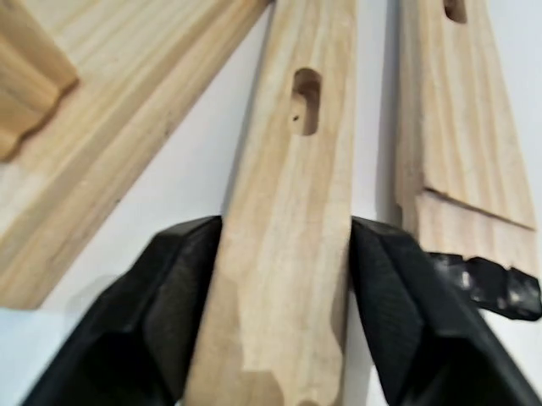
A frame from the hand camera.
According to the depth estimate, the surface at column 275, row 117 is 100 mm from the camera.
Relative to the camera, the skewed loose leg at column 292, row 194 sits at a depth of 89 mm.
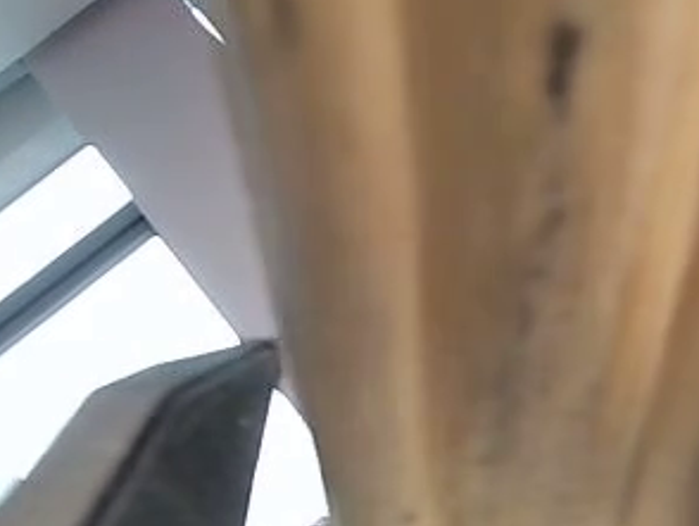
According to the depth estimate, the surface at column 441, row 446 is 68 mm from the camera.
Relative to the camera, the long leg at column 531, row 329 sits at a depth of 62 mm.
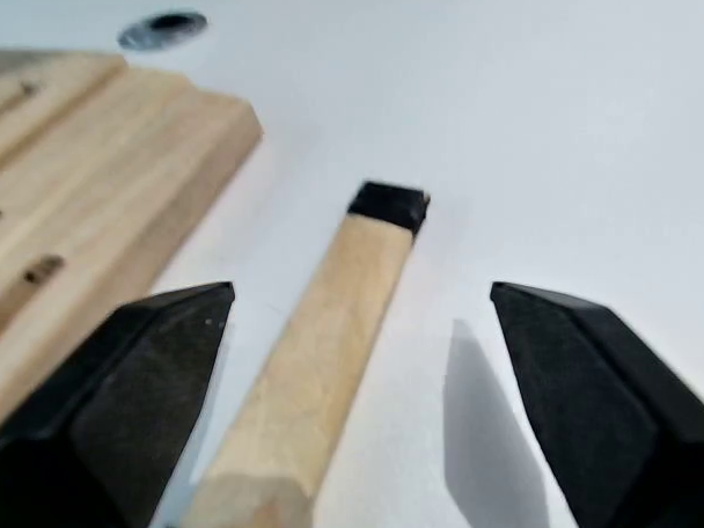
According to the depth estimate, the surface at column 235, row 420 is 81 mm from the camera.
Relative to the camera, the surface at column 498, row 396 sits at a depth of 93 mm.
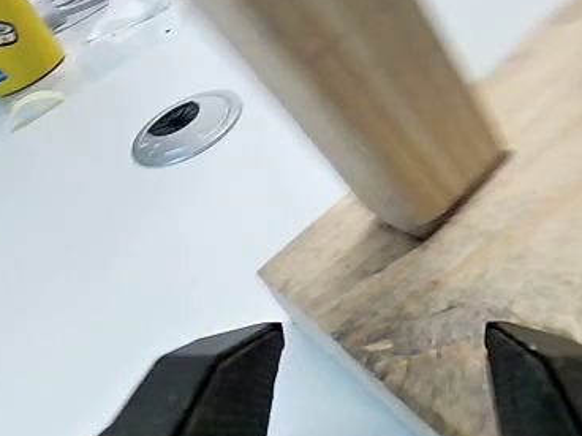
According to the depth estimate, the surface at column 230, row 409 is 73 mm from the camera.
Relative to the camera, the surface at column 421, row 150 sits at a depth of 125 mm.
